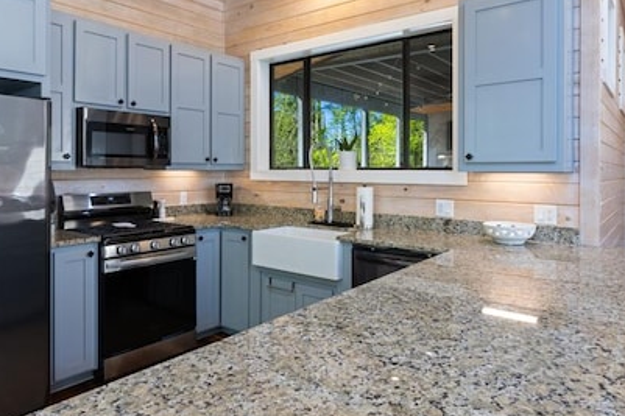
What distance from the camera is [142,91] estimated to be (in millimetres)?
3281

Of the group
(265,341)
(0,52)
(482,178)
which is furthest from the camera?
(482,178)

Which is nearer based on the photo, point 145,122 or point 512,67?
point 512,67

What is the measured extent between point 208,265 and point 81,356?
1038 millimetres

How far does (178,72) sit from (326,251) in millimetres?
1810

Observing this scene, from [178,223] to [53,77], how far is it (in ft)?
4.22

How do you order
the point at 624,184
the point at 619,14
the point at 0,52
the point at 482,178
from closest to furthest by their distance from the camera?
the point at 0,52 < the point at 482,178 < the point at 619,14 < the point at 624,184

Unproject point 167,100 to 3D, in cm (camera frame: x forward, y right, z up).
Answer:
(346, -110, 81)

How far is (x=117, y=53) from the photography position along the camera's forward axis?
10.2 feet

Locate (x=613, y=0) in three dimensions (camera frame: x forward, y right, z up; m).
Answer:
(3.30, 2.00, 1.40)

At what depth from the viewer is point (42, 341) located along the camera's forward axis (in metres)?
2.40

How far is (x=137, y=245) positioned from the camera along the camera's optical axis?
292 centimetres

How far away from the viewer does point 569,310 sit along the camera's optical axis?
1444mm

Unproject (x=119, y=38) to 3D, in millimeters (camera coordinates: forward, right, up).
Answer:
(3094, -1332, 1169)

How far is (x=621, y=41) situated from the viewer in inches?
160

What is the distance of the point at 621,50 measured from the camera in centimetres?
410

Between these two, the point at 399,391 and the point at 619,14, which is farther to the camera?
the point at 619,14

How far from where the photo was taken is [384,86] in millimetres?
3677

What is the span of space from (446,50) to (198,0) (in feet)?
7.09

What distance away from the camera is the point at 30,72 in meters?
2.42

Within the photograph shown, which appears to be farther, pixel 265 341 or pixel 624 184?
pixel 624 184

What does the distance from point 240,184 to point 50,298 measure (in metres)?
2.05

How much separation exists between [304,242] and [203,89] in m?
1.60
